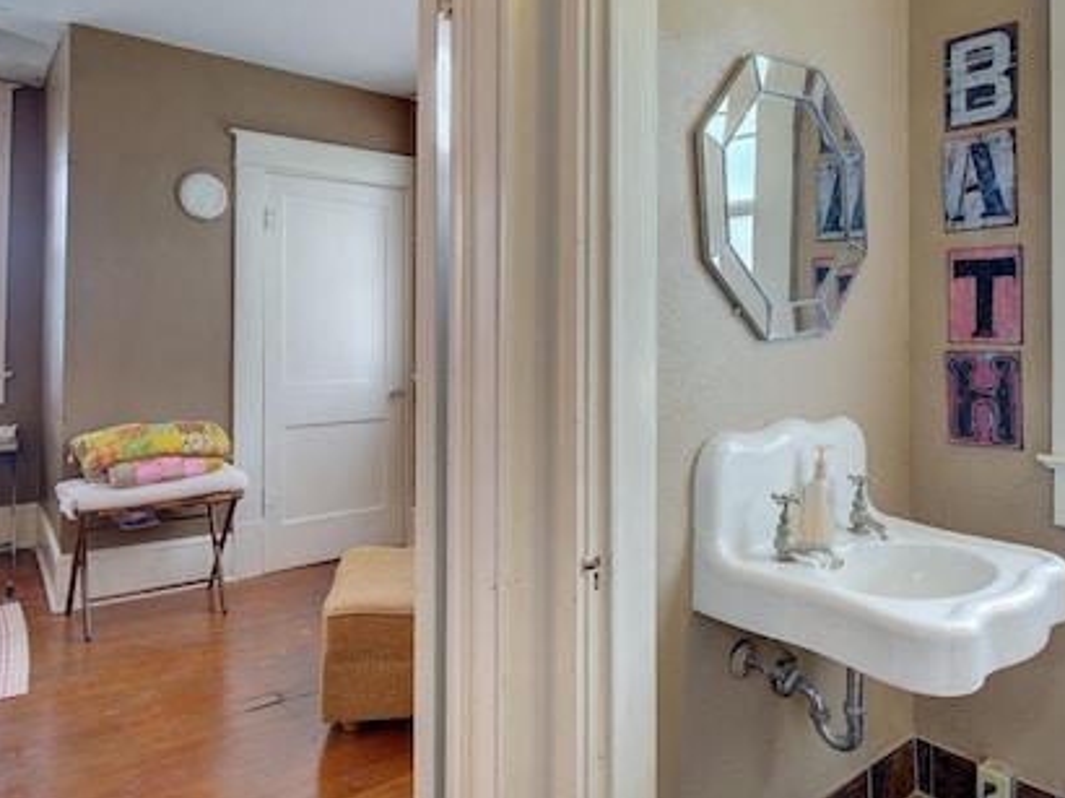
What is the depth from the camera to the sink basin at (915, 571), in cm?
148.8
